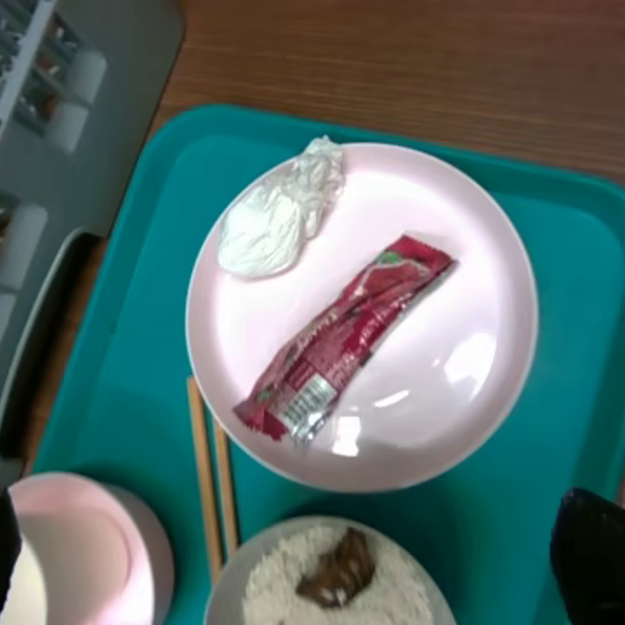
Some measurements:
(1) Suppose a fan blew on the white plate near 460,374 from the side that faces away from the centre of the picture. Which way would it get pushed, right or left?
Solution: Left.
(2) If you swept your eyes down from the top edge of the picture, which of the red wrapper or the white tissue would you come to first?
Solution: The white tissue.
